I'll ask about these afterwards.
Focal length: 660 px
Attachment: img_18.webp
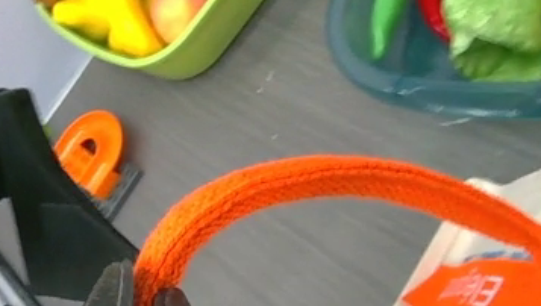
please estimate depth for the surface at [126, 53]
Its depth is about 66.5 cm.
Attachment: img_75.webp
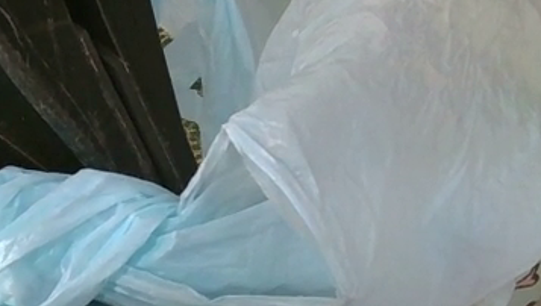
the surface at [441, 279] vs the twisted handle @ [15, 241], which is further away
I think the surface at [441, 279].
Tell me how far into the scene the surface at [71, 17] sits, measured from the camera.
Approximately 11.6 cm.
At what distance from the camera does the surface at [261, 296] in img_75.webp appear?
It's about 11.0 cm away.
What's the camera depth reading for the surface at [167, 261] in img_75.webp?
About 10.8 cm from the camera.
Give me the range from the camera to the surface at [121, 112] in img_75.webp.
Roughly 11.7 cm.
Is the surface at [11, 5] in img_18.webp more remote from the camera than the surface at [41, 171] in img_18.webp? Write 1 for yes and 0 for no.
1
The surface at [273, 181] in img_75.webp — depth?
10.8 cm or so.
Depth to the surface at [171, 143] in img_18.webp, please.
Its depth is about 67.9 cm.
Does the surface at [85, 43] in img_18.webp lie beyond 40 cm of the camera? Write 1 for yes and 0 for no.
1
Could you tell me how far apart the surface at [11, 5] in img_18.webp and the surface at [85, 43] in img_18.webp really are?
I get 15.8 cm.
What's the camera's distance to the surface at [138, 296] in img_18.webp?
Close to 12.5 cm.
